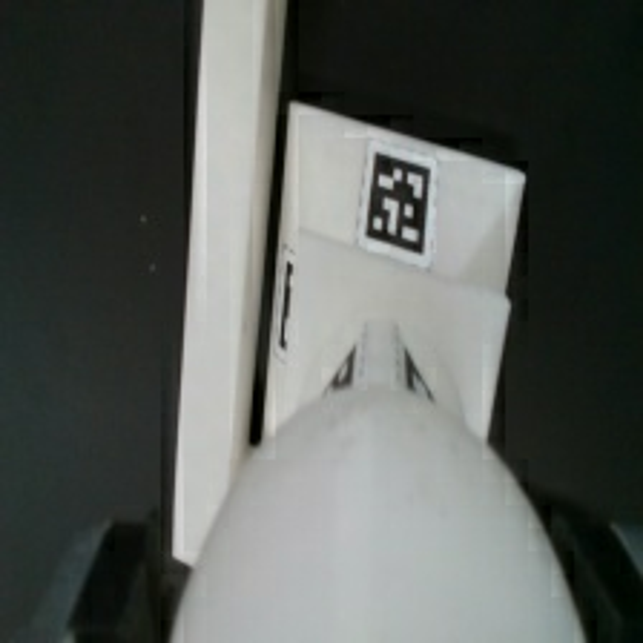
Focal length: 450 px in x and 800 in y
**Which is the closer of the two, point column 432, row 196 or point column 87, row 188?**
point column 432, row 196

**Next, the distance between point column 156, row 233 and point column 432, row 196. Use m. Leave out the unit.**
0.113

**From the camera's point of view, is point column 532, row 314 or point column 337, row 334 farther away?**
point column 532, row 314

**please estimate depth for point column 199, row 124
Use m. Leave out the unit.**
0.149

